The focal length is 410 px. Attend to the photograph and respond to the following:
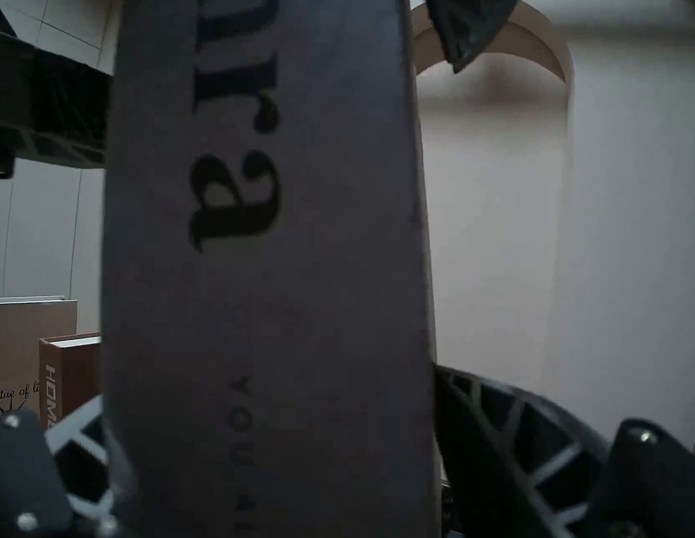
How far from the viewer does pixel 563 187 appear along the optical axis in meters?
1.484

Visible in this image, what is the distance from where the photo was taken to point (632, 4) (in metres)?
1.223

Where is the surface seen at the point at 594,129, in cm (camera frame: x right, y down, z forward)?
(83.1, -46.0, 128.5)

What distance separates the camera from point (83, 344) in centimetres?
31.0

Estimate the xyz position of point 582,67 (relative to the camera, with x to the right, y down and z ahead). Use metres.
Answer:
(0.821, -0.691, 1.294)

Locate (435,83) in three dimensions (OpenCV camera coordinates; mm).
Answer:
(383, -790, 1676)

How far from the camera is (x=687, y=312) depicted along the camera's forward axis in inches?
46.06

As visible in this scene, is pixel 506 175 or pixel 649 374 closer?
pixel 649 374

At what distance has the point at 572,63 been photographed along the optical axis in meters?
1.314

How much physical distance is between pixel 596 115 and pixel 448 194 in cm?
60.3

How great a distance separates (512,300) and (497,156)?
0.570 m

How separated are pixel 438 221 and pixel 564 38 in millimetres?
814

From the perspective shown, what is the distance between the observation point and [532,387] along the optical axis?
1514mm

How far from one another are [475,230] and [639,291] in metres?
0.609

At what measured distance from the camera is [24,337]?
447 mm

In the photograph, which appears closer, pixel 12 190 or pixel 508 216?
pixel 508 216

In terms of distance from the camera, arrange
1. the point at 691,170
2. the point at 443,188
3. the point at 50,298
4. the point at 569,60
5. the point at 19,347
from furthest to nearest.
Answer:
the point at 443,188 > the point at 569,60 > the point at 691,170 > the point at 50,298 > the point at 19,347

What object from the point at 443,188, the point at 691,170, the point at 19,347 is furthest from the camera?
the point at 443,188

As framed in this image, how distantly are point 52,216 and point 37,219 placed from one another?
0.280 feet

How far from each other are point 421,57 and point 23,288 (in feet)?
7.616

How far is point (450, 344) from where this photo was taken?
163.7 centimetres

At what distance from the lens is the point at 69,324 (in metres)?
0.503

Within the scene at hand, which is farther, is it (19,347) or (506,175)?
(506,175)
